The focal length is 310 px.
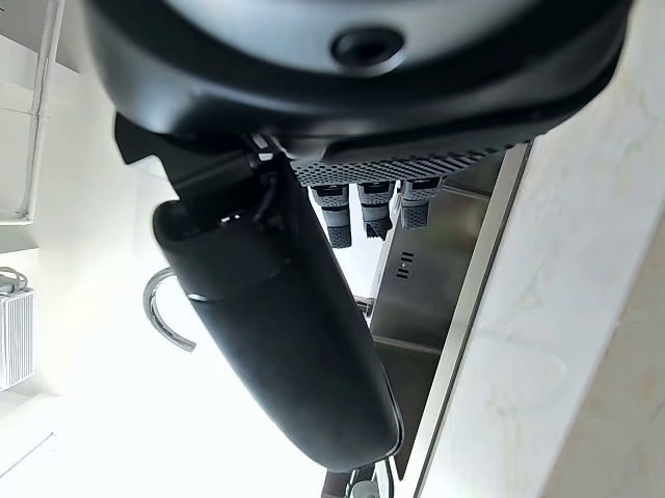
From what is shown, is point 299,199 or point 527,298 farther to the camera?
point 527,298

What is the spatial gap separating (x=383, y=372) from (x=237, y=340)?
43 millimetres

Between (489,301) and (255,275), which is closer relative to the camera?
(255,275)

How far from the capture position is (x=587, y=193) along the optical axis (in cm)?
15.1

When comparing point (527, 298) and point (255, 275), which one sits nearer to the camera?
point (255, 275)

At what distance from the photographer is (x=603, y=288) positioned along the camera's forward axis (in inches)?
5.09

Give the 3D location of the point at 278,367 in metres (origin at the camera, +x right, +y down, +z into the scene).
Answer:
(-0.013, 0.026, 0.075)

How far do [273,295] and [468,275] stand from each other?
0.712 ft

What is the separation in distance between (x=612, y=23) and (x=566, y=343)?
13.3 cm

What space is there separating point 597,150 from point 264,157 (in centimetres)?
16.9

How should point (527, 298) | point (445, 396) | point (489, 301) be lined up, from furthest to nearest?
point (445, 396) > point (489, 301) > point (527, 298)

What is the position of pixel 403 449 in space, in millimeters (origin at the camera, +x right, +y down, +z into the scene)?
(69, 185, 305)

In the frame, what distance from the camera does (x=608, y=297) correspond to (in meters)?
0.127

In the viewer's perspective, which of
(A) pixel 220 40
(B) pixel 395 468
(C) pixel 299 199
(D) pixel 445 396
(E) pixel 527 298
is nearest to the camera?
(A) pixel 220 40

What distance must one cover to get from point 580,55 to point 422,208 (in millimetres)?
130

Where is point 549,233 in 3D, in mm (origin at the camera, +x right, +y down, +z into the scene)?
(118, -14, 173)

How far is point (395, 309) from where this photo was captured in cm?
53.1

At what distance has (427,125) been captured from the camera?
0.186 ft

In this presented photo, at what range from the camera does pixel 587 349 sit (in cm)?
13.1

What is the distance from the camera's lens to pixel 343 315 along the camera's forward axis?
0.243 ft

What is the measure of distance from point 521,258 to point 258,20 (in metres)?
0.200

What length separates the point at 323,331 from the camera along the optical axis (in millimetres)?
72

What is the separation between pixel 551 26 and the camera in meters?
0.045
